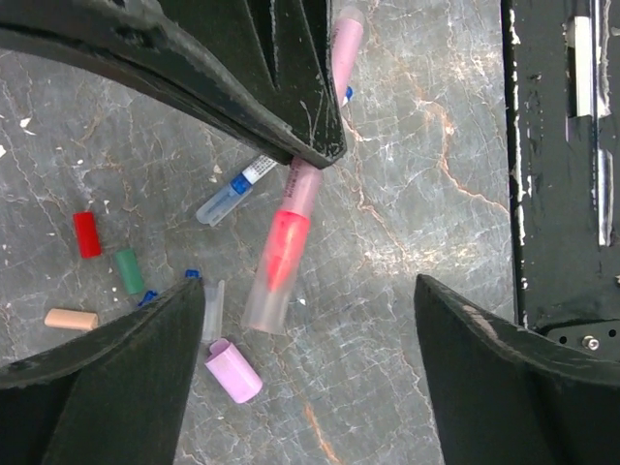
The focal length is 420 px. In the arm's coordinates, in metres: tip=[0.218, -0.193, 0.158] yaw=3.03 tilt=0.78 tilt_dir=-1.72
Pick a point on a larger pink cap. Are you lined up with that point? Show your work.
Larger pink cap: pixel (233, 373)
Where the gripper would land if lowered straight down: (302, 238)
Error right in the picture ≈ -0.048 m
Error up in the picture ≈ -0.091 m
Picture right, in the arm's axes = (cos(yaw), sin(yaw)) = (cos(3.03), sin(3.03)) = (-0.994, 0.111)
Picture up, in the arm's axes = (-sin(yaw), cos(yaw)) = (-0.111, -0.994)
Move = error right · picture right + error up · picture up = -0.048 · (-0.994, 0.111) + (-0.091) · (-0.111, -0.994) = (0.058, 0.085) m
New position = tip + move = (0.218, -0.193) + (0.058, 0.085) = (0.276, -0.108) m
Distance to move = √(0.058² + 0.085²) = 0.103 m
Lined up (within 0.02 m)? 0.103 ≥ 0.02, so no
